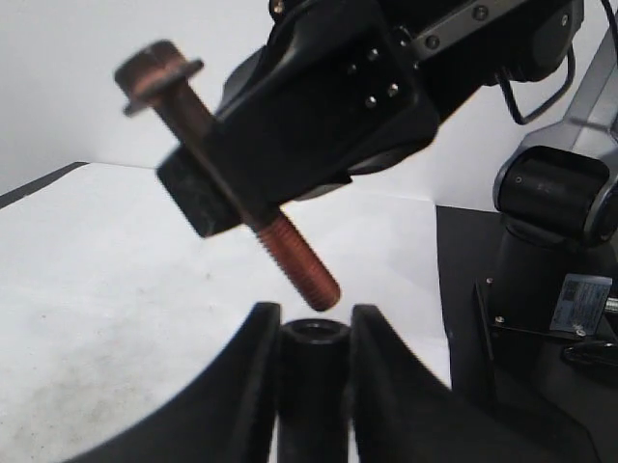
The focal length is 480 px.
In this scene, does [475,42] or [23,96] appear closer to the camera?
[475,42]

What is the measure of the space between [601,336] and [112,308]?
0.454 metres

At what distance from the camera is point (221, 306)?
1.532 ft

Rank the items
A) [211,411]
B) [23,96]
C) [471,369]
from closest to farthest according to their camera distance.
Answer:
1. [211,411]
2. [471,369]
3. [23,96]

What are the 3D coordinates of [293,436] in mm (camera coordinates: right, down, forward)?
(-4, 50, 106)

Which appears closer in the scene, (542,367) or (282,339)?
(282,339)

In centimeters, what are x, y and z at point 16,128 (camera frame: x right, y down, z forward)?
(-48.2, -13.5, 79.2)

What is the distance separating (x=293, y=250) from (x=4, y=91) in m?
0.834

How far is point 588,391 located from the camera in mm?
380

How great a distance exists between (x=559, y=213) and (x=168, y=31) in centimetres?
54.4

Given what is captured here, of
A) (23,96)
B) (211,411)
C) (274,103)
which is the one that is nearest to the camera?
(211,411)

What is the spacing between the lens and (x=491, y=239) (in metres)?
0.615

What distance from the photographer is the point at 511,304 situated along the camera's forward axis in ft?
1.432

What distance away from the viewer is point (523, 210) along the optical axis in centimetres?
43.4

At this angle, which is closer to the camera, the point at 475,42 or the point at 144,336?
the point at 475,42

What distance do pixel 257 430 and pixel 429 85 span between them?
0.349 ft

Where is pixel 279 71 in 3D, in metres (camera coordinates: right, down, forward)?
(-0.007, -0.033, 0.111)

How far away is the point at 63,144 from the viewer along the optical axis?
2.600 ft

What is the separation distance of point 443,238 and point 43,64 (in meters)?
0.639

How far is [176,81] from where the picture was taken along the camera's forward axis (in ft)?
0.320

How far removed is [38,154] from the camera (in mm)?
811

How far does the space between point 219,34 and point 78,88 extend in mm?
251

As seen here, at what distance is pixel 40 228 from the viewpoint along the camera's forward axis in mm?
606
